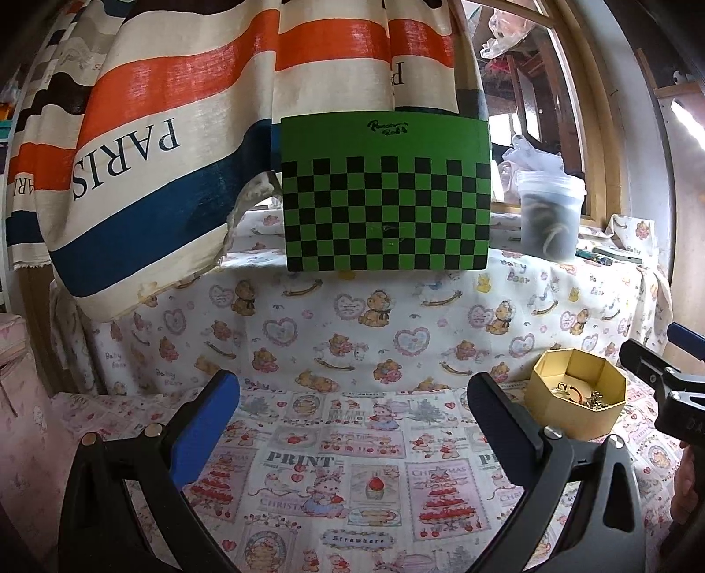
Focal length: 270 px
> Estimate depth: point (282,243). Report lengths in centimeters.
34.3 centimeters
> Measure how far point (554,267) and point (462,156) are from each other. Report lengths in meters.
0.162 meters
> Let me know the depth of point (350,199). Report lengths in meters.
0.201 meters
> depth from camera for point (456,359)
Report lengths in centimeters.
26.9 centimeters
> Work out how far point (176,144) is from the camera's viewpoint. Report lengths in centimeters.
19.1 centimeters
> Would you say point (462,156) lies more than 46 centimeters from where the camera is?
No
